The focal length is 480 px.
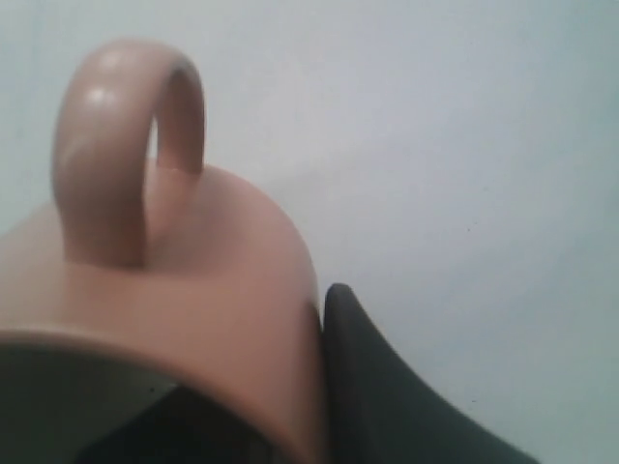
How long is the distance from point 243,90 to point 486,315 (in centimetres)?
13.5

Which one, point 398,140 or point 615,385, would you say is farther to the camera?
point 615,385

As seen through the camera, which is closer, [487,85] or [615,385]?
[487,85]

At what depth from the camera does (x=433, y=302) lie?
0.20 meters

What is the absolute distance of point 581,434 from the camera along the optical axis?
0.705ft

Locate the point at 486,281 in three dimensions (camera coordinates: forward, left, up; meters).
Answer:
(0.199, -0.074, -0.029)

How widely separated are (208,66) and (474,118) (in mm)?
103

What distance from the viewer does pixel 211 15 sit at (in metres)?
0.17

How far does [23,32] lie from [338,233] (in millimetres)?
138

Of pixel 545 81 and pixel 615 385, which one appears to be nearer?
pixel 545 81

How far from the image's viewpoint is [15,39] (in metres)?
0.17

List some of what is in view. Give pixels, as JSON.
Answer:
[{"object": "mug", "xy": [194, 280]}]

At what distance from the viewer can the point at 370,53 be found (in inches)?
7.04

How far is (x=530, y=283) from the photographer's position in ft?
0.65

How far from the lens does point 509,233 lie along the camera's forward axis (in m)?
0.20

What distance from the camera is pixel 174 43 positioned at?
17.5 centimetres

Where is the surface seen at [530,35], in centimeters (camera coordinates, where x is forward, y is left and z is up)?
(17.9, -8.3, 6.6)

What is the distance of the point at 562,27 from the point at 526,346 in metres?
0.13
